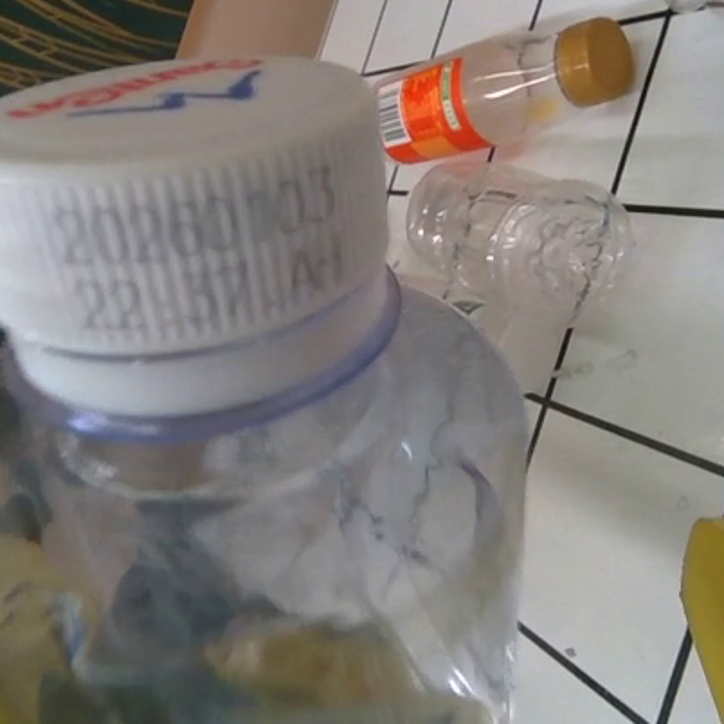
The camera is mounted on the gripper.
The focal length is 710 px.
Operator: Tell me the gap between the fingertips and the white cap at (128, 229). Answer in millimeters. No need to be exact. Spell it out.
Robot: fifty-seven millimetres
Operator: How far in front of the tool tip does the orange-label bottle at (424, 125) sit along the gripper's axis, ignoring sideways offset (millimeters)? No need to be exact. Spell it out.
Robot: three hundred thirty-eight millimetres
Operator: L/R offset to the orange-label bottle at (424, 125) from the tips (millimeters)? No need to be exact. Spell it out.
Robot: thirty-four millimetres to the right
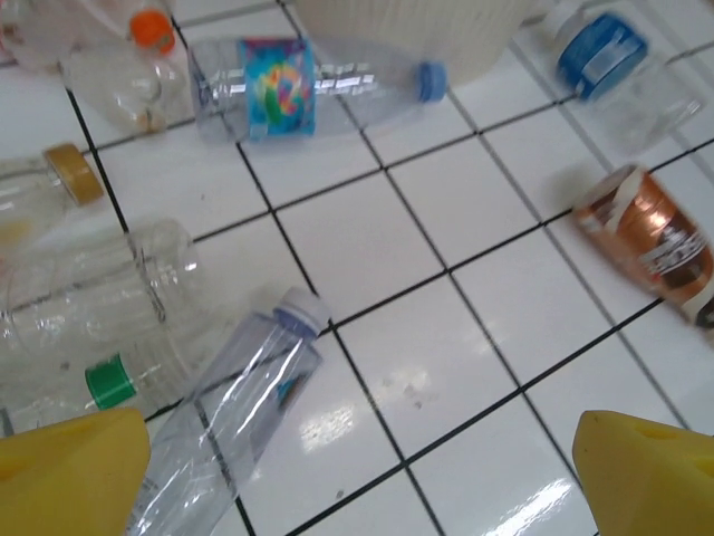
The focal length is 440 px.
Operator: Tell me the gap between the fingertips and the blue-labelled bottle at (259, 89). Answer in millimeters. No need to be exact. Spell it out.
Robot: two hundred sixty-one millimetres
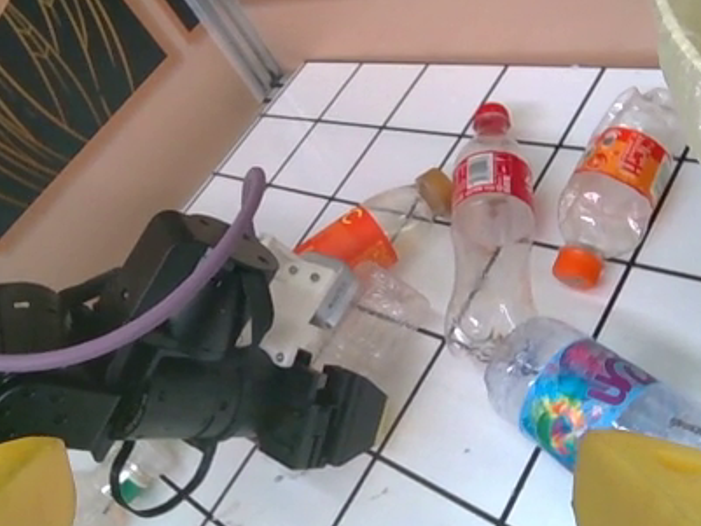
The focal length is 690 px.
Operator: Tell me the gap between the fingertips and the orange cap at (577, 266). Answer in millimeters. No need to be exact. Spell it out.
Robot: four hundred sixteen millimetres
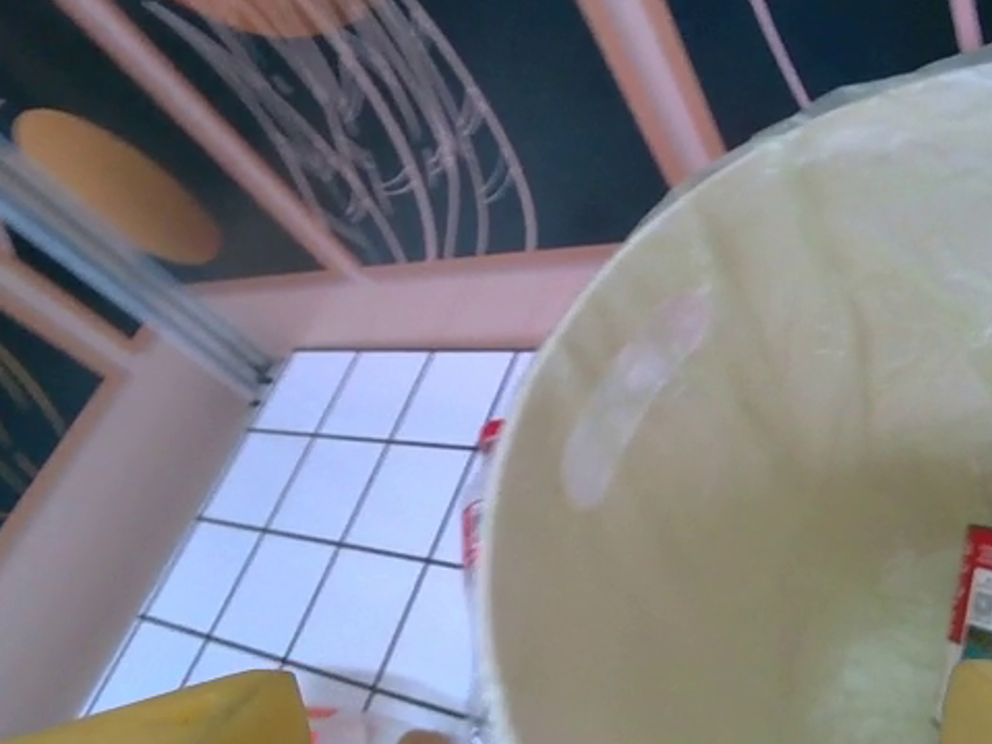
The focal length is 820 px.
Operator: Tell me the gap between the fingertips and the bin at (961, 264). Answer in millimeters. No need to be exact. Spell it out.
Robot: two hundred fifty-nine millimetres
